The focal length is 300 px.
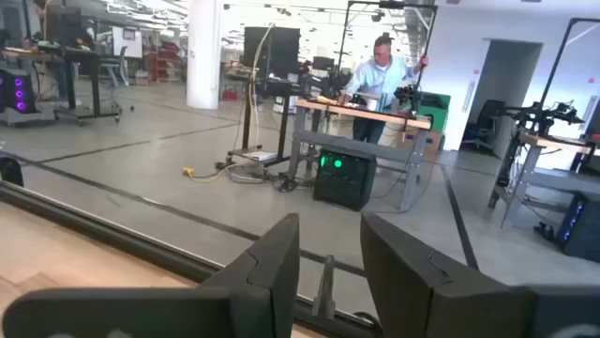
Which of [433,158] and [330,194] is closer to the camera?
[330,194]

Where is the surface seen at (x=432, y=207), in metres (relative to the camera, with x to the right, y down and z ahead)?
(1.293, 0.373, 2.981)

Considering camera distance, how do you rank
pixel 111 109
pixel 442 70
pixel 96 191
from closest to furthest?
pixel 96 191 < pixel 442 70 < pixel 111 109

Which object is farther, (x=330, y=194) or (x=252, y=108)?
(x=252, y=108)

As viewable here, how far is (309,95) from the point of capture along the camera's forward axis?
108.76 inches

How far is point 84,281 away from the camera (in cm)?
33.3

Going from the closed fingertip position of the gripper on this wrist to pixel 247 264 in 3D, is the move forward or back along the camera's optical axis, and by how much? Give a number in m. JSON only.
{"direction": "back", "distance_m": 0.041}

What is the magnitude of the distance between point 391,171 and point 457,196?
78.2 centimetres

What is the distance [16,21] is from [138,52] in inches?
56.93

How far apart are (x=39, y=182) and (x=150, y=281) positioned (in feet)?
9.33

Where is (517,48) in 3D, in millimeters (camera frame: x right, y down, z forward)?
(2676, -1502, 3731)

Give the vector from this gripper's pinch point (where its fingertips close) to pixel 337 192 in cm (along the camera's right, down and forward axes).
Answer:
(31.3, 18.8, 263.2)

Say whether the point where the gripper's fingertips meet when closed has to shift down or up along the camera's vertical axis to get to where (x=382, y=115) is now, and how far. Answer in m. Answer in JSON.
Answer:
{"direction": "up", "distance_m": 0.441}

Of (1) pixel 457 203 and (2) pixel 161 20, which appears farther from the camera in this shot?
(2) pixel 161 20

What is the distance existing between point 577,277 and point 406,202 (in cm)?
126.3

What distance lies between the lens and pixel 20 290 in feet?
1.01

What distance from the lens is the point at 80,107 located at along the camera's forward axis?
13.902 feet

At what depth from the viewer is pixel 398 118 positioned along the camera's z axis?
8.026ft

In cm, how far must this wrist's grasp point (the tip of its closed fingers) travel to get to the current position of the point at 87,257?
38.7

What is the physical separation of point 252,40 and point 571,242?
10.303ft

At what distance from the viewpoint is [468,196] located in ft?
11.38

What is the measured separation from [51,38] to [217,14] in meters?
2.31

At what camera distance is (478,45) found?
377.7 centimetres

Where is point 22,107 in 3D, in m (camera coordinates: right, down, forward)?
(-3.259, -0.728, 3.523)

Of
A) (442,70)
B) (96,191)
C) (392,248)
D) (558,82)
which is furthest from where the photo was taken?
(442,70)

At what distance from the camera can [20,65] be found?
3603 millimetres

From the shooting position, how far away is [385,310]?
8.3 cm
